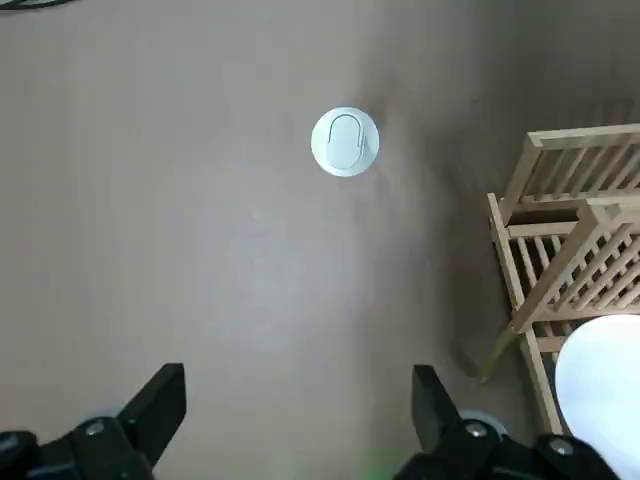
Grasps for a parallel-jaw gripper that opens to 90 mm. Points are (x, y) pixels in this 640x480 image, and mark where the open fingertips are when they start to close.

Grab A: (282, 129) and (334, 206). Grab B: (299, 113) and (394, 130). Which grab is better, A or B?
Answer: B

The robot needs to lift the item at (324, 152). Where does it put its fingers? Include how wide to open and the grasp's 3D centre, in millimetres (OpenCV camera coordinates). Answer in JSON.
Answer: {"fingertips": [[337, 187], [353, 97]], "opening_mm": 79, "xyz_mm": [21, -92, 346]}

